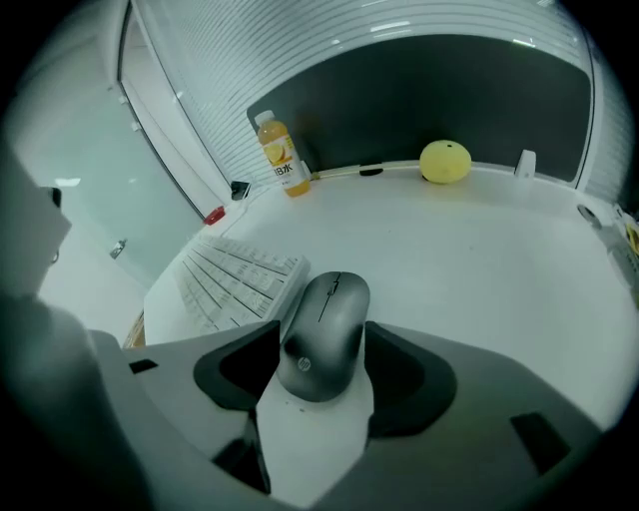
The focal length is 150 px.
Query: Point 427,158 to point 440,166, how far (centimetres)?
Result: My estimate is 2.5cm.
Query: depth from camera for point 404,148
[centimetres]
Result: The camera is 24.3cm from point 404,148.
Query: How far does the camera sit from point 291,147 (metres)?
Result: The depth is 0.284m.
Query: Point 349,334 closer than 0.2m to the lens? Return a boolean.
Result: true
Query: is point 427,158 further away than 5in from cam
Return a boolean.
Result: true
